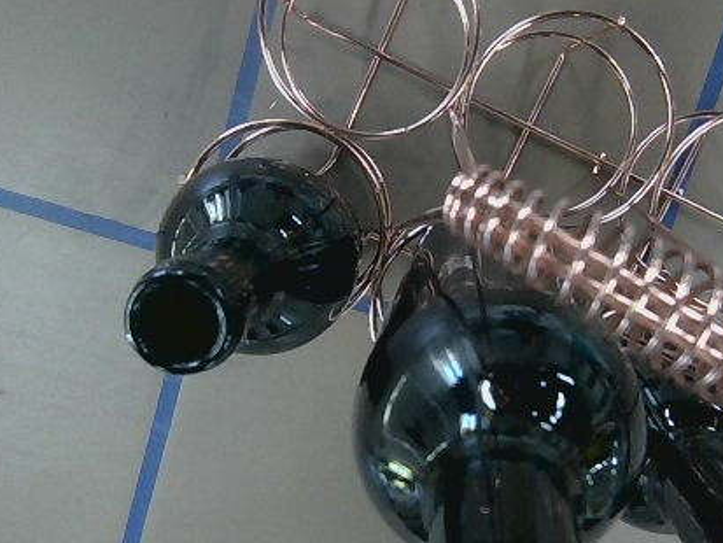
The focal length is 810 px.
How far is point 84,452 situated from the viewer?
1.591 feet

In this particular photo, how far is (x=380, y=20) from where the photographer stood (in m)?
0.43

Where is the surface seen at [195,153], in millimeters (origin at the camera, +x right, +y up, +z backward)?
(-89, 63, -453)

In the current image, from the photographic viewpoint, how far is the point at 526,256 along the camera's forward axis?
143 mm

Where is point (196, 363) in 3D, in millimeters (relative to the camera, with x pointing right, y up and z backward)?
(-41, -23, -205)

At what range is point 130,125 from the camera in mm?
453

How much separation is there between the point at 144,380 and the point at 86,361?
34 millimetres

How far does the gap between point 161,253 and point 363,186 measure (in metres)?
0.17

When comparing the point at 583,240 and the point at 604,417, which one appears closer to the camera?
the point at 583,240

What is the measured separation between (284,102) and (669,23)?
208 mm

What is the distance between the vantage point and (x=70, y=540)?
0.49 m

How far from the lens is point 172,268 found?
0.664 feet

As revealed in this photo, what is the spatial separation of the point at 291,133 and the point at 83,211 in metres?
0.12

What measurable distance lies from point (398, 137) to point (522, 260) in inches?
12.14

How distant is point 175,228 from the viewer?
29.4cm

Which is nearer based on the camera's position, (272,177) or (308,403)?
(272,177)

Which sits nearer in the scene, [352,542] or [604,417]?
[604,417]

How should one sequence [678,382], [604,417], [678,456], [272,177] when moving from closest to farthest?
1. [678,382]
2. [604,417]
3. [678,456]
4. [272,177]

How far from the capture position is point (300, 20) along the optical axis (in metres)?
0.44

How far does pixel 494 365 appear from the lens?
176 millimetres

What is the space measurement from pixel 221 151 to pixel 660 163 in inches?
9.10

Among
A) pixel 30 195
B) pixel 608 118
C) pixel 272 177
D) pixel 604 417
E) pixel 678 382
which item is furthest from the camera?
pixel 30 195

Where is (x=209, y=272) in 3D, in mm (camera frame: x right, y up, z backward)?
(-38, 0, -207)
